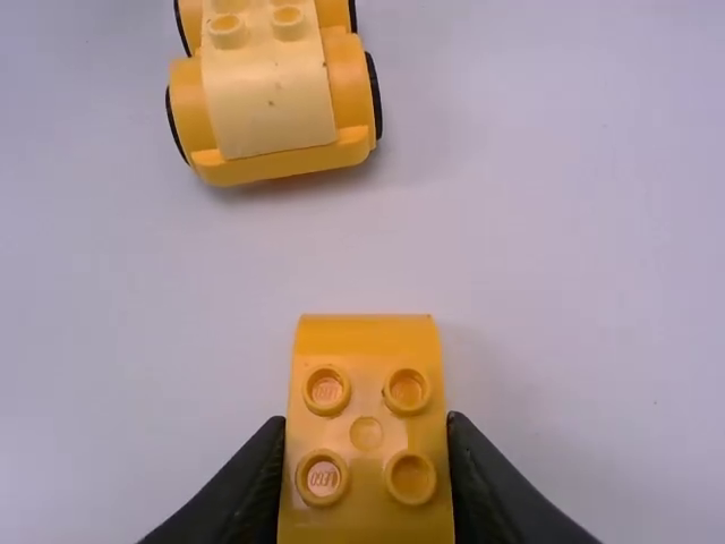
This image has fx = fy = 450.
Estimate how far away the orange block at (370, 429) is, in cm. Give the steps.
Physical span ≈ 3.0 cm
Opposite edges: (286, 429), (446, 429)
Apparent span = 446 - 286 = 160 px
Distance = focal length · physical span / apparent span = 450 · 3.0 / 160 = 8.4 cm
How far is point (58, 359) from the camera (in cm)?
11.8
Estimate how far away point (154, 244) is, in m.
0.134
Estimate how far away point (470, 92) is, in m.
0.159
